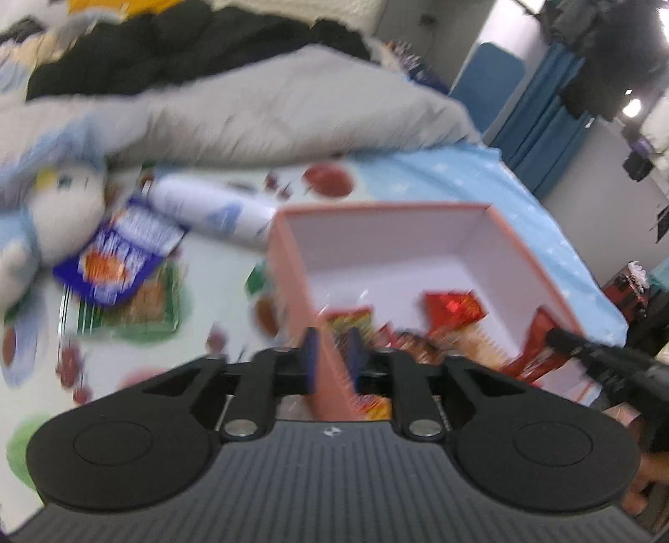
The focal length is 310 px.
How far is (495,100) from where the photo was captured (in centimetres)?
139.0

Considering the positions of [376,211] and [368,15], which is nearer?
[376,211]

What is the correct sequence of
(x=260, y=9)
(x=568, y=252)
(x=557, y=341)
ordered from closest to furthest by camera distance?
(x=557, y=341) → (x=568, y=252) → (x=260, y=9)

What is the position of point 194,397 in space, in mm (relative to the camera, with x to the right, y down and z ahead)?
(-35, 34, 68)

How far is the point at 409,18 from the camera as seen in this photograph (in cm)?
153.0

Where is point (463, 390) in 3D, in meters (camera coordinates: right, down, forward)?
(0.035, 0.035, 0.074)

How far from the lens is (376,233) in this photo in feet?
1.242

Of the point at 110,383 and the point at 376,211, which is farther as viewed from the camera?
the point at 376,211

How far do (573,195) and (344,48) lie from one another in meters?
1.878

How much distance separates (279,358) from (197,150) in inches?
17.22

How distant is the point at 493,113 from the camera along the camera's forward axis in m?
1.424

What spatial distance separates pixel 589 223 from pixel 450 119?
179.9cm

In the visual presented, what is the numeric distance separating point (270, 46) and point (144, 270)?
601 millimetres

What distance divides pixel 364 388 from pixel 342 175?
49.5 cm

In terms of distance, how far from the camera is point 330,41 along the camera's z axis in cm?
109.6

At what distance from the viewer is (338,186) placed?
1.740 feet

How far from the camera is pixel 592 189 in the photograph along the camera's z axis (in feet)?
5.225

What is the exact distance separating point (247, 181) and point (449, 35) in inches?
73.54

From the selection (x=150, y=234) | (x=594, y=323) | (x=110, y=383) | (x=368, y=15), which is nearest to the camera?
(x=110, y=383)

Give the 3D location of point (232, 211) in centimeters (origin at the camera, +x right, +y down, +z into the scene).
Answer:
(-12.4, -6.0, 36.4)

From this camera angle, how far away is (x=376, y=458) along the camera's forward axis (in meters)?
0.051

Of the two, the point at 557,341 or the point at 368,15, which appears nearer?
the point at 557,341

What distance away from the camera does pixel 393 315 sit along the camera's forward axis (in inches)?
15.60
